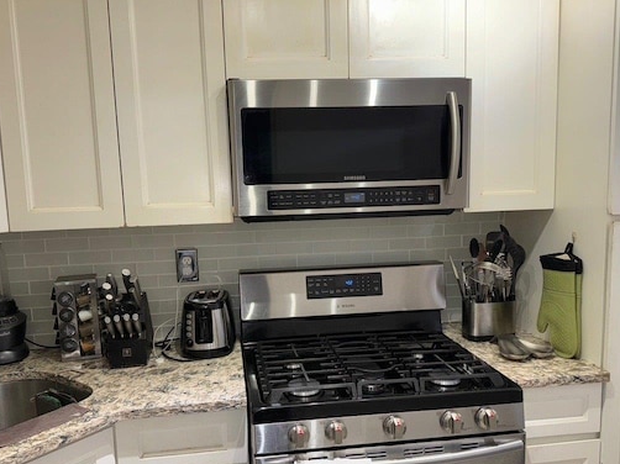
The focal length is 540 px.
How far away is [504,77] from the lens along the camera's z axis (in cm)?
180

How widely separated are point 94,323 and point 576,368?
1.54 meters

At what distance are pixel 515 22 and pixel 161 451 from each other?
1.70m

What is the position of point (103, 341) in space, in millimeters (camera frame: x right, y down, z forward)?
(-680, 360, 1738)

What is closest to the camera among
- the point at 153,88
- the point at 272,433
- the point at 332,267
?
the point at 272,433

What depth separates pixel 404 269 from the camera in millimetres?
2009

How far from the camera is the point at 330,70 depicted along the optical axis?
171 centimetres

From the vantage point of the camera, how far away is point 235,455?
57.1 inches

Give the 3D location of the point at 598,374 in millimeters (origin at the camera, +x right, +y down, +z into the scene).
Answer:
(855, 424, 1601)

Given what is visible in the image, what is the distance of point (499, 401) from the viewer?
1479 millimetres

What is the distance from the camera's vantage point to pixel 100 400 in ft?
4.71

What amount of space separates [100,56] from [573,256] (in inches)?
61.9

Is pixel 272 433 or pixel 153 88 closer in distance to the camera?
pixel 272 433

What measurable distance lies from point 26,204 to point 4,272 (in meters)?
0.40

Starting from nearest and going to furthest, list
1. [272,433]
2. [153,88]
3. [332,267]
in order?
1. [272,433]
2. [153,88]
3. [332,267]

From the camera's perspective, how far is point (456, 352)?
176cm

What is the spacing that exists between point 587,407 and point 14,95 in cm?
193

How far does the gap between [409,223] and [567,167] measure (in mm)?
582

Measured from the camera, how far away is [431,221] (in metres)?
2.11

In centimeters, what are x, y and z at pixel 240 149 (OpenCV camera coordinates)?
(-21, -25, 164)

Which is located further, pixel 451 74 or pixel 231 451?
pixel 451 74

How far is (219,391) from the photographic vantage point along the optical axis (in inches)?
57.8

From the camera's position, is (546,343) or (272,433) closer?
(272,433)
